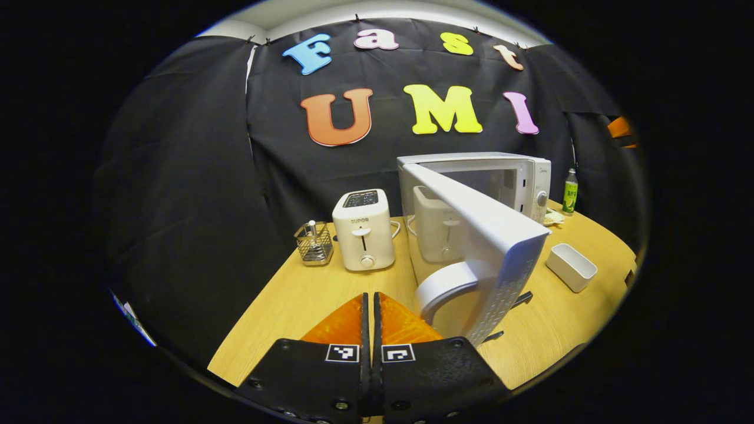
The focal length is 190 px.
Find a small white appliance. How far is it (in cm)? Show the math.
Position in the image: (362, 211)
Edge pixels: (336, 234), (390, 227)
Span in the image = sqrt((390 - 336)**2 + (234 - 227)**2) = 54 px
Physical span ~ 11.2 cm
Depth = focal length * physical span / span in the image = 190 * 11.2 / 54 = 39.4 cm
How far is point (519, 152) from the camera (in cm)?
71.6
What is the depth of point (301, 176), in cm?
69.8
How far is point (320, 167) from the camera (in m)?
0.695
